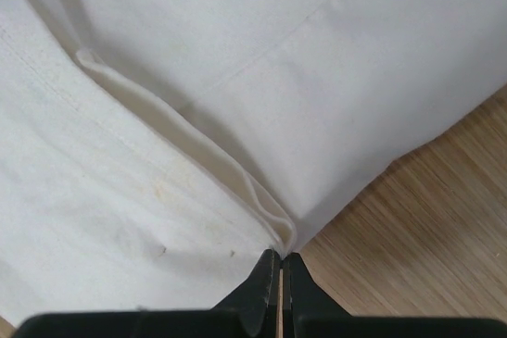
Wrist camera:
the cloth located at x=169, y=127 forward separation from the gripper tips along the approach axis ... 0.05 meters
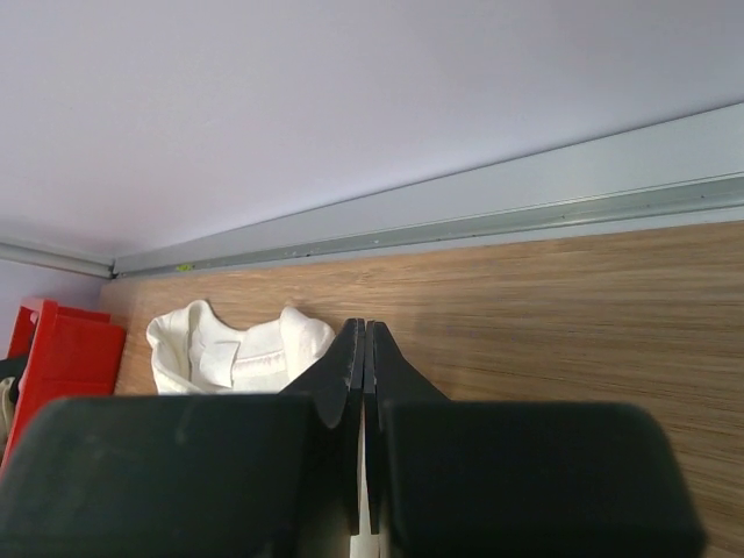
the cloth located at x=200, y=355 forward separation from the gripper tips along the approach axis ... 0.07 meters
